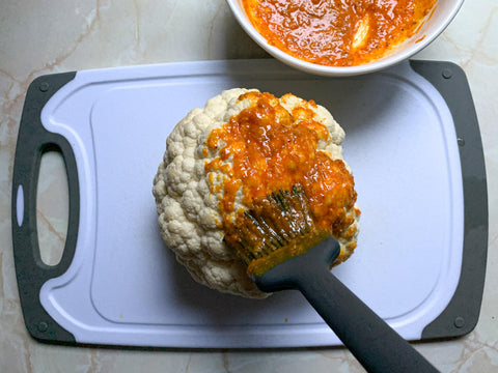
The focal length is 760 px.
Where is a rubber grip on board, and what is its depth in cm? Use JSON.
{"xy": [28, 207], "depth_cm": 60.1}
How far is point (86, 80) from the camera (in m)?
0.607
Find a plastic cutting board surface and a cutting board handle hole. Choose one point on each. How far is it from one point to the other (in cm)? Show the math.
Plastic cutting board surface: pixel (149, 276), depth: about 58.8 cm
Cutting board handle hole: pixel (52, 205), depth: about 61.0 cm
Difference in the image plane: about 9.8 cm
Depth difference = 61.0 - 58.8 = 2.2 cm
Total distance = sqrt(difference in the image plane^2 + depth difference^2) = sqrt(9.8^2 + 2.2^2) = 10.0 cm
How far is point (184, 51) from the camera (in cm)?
61.7
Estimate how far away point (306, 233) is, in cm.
49.2
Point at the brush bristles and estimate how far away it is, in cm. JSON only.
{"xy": [274, 230], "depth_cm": 49.5}
